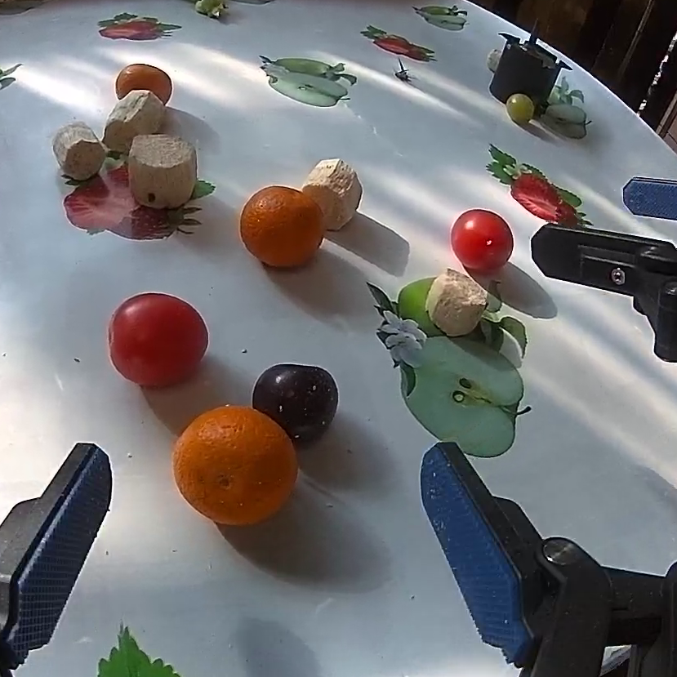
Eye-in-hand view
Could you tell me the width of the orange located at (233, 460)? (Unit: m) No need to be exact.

0.03 meters.

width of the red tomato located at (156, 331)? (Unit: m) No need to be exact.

0.03 meters.

